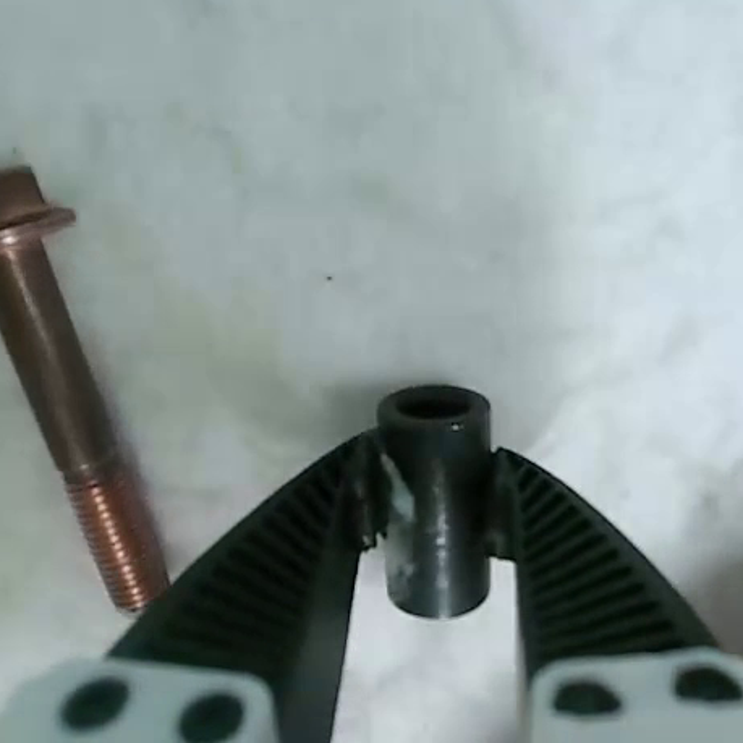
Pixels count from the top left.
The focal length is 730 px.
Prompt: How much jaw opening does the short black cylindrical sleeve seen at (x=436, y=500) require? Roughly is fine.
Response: about 2cm

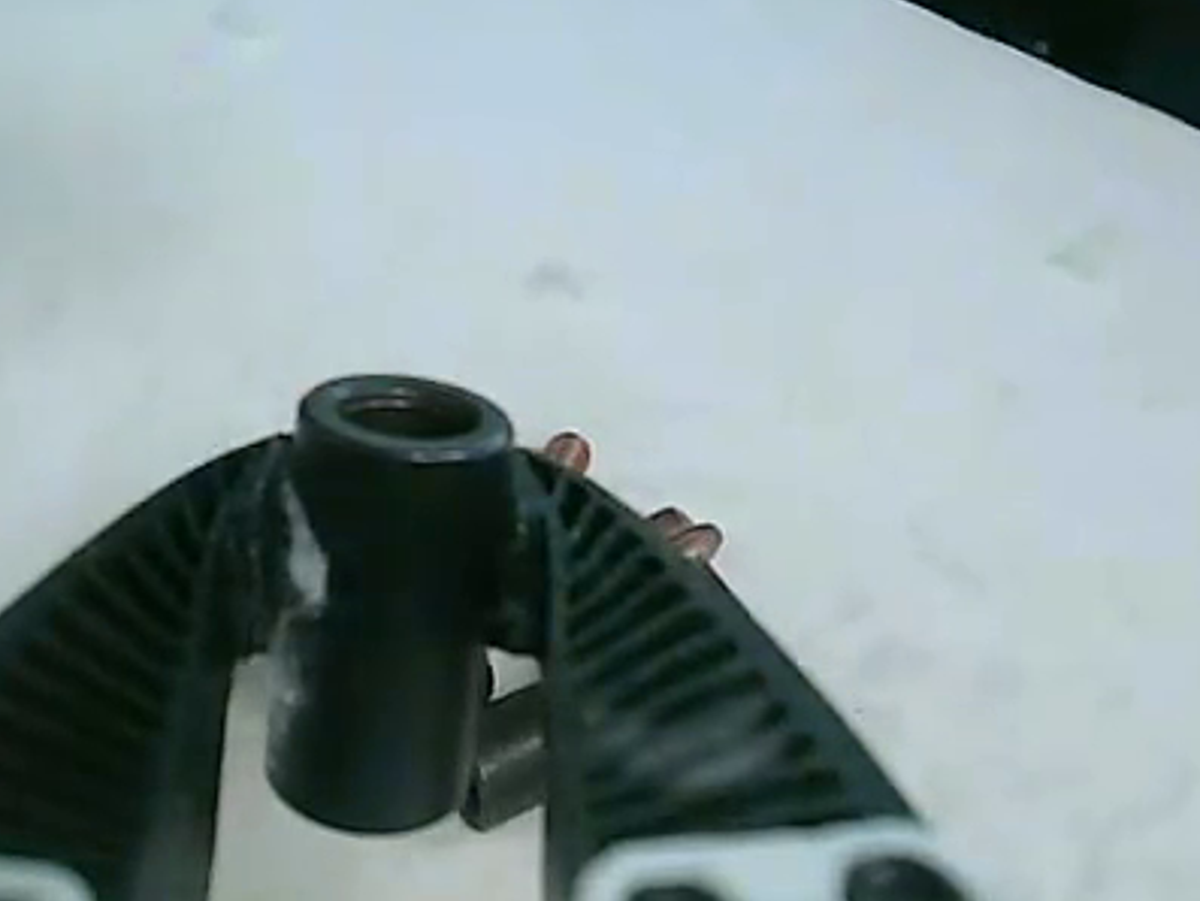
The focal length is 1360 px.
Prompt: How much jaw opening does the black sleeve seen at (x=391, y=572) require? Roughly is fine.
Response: about 2cm

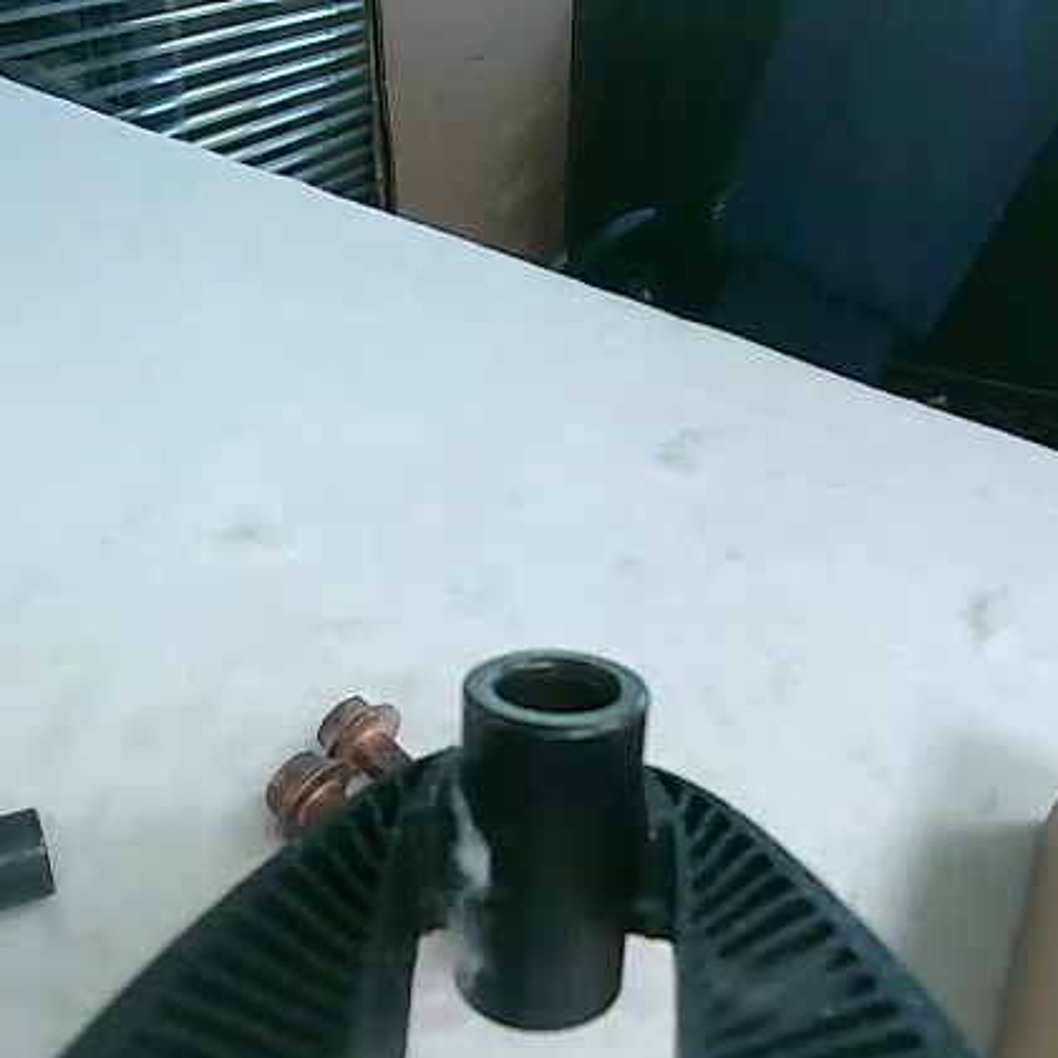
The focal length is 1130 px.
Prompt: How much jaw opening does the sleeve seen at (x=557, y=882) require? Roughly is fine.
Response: about 2cm

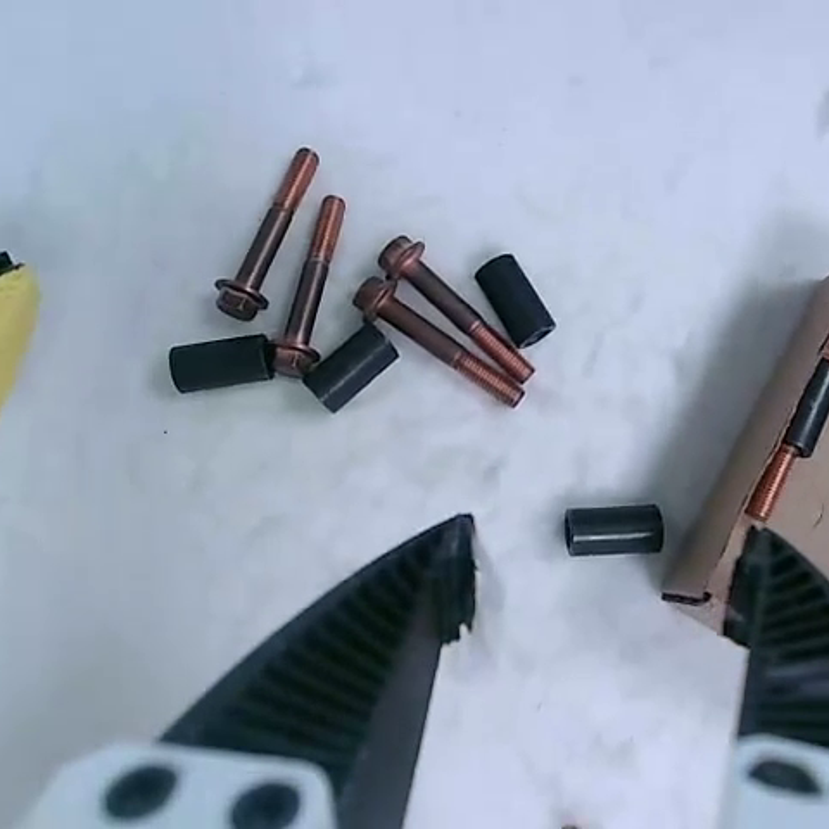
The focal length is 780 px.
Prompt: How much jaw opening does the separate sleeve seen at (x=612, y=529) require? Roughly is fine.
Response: about 2cm

